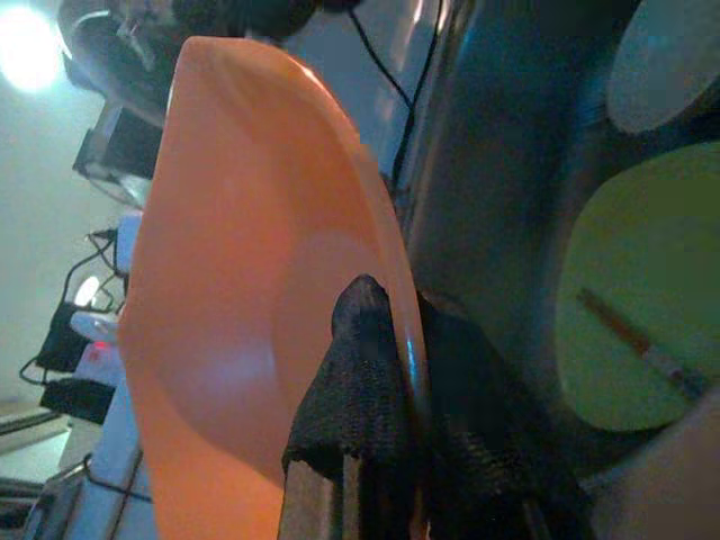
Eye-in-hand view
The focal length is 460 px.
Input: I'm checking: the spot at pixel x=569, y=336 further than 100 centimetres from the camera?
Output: No.
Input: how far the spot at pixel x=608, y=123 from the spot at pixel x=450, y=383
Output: Roughly 49.4 centimetres.
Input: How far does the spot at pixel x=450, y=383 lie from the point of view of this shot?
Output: Roughly 6.4 centimetres.
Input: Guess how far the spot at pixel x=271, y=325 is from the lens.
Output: Roughly 20.6 centimetres.
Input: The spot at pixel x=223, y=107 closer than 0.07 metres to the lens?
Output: No.
